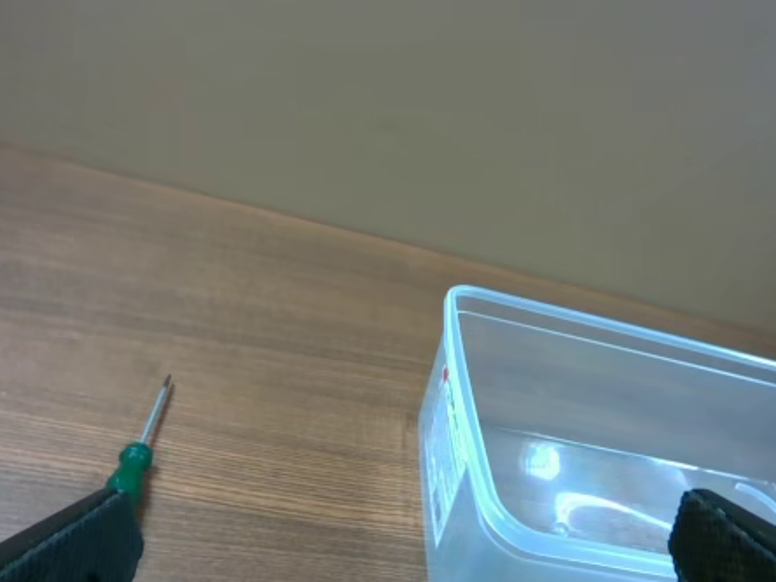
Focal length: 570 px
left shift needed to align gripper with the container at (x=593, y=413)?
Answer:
Nope.
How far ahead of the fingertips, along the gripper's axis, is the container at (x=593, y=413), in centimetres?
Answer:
Looks like 24.6 centimetres.
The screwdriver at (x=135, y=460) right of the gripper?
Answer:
Nope.
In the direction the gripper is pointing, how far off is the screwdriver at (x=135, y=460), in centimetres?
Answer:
14.5 centimetres more.
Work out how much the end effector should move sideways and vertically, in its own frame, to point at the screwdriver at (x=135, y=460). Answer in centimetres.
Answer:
You'd move 13.3 centimetres left and 11.2 centimetres down.
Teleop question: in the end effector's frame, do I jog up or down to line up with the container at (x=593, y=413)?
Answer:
The gripper should go down.
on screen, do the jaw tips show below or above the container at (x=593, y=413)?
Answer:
In the shot, the jaw tips are below the container at (x=593, y=413).
